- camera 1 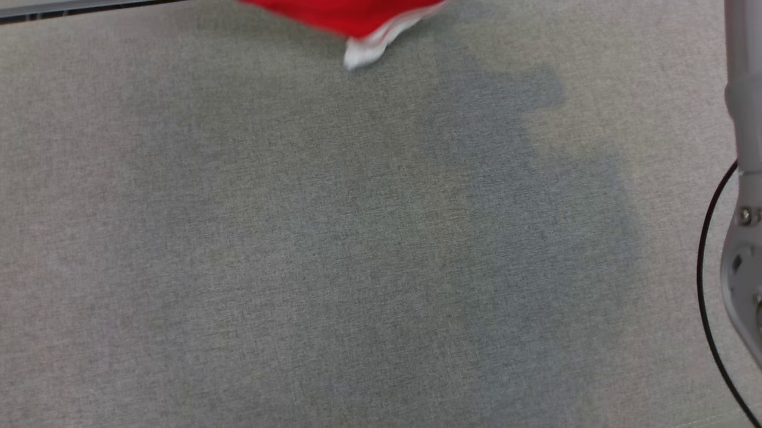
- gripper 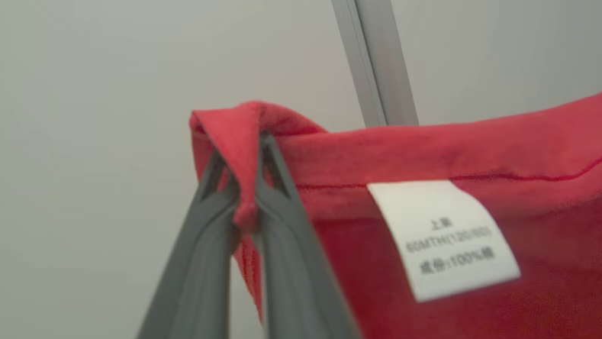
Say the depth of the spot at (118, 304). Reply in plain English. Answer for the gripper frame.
Maybe 0.402 m.
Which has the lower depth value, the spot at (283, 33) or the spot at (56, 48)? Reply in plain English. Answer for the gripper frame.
The closer one is the spot at (56, 48).
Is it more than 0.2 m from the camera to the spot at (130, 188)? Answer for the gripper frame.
Yes
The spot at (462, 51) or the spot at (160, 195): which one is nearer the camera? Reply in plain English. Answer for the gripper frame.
Should be the spot at (160, 195).
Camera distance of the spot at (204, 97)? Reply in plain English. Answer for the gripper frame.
Its depth is about 0.381 m.
